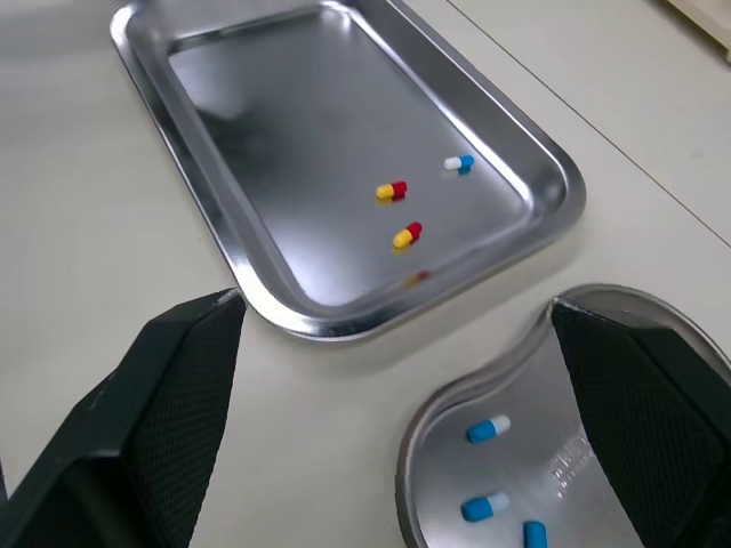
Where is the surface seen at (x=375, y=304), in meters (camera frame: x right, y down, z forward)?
(0.005, 0.013, 0.233)

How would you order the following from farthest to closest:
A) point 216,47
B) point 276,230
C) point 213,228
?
point 216,47 > point 276,230 > point 213,228

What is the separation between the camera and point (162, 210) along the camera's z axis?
254mm

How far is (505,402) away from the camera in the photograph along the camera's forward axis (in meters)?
0.210

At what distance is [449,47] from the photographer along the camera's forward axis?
12.29 inches

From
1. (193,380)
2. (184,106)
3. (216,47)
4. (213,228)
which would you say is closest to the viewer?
(193,380)

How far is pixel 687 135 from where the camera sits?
0.325 m

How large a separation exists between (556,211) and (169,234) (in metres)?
0.215

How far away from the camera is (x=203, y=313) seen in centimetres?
8.1

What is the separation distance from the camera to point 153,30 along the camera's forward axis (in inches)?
12.39

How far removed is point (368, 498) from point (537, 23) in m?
0.400

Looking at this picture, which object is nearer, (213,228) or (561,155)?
(213,228)

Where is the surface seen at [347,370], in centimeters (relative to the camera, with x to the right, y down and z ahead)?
(-0.9, 4.4, 21.4)

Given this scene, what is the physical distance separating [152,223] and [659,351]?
24.8 cm

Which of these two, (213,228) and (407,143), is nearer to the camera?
(213,228)

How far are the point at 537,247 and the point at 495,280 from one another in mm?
29

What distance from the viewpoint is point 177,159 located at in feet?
0.795

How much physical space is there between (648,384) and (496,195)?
223mm

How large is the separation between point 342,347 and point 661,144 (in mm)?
280

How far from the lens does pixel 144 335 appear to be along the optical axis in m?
0.072

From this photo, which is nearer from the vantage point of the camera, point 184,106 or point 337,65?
point 184,106

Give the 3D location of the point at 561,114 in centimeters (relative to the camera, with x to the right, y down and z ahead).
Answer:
(14.4, -12.2, 32.4)

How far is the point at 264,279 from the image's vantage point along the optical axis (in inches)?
8.38
